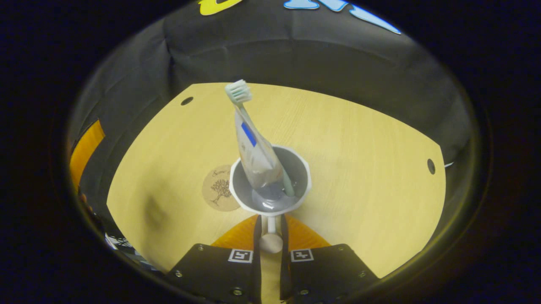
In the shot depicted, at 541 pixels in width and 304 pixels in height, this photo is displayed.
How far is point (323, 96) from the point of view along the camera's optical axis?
0.33m

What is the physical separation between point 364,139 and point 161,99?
1.26 m

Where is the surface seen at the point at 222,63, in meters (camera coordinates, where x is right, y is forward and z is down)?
(-0.209, 0.466, -0.551)

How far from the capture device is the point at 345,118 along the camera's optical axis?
28.3 cm

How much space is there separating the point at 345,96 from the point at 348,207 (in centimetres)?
39.2

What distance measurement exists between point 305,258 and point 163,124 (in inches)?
18.84

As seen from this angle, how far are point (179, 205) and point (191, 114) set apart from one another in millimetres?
279

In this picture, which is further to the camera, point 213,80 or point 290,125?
point 213,80

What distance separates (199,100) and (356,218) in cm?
52.7

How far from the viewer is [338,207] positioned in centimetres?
19.0

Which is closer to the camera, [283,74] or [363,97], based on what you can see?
[363,97]

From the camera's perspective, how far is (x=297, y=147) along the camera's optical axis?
25.0cm

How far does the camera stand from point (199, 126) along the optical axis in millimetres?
297

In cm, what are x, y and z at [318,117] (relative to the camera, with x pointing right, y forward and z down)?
(11.9, 28.9, -12.6)

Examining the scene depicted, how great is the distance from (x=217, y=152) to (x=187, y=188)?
0.317 ft

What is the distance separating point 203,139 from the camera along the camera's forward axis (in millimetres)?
274

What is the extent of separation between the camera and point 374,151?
0.754ft

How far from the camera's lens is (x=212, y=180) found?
225 millimetres

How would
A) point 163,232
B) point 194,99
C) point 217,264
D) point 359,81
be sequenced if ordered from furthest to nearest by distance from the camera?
point 194,99 > point 359,81 > point 163,232 > point 217,264

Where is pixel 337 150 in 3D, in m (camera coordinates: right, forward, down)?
(0.134, 0.240, -0.031)

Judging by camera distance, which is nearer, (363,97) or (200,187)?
(200,187)

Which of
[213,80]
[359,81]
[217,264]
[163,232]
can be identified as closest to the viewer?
[217,264]

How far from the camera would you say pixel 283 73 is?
39.6cm
